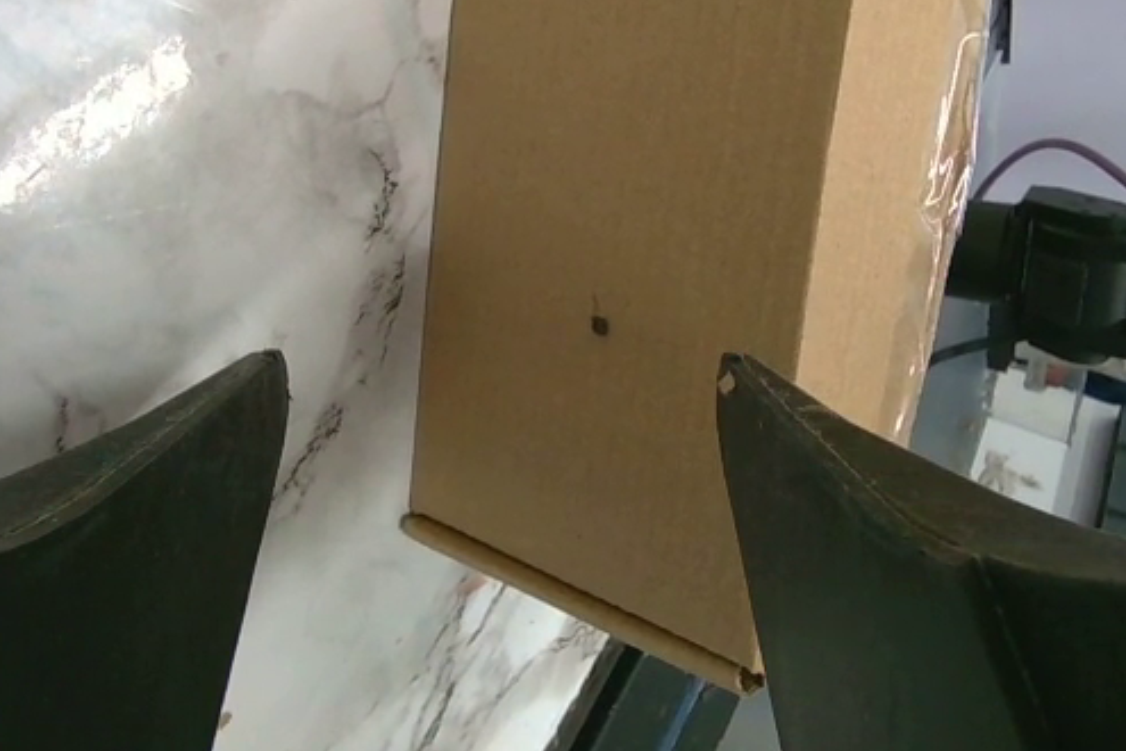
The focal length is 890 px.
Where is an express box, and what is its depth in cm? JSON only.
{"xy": [690, 160], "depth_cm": 16.6}
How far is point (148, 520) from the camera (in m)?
0.096
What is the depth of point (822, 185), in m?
0.151
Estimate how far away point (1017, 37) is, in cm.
75.6
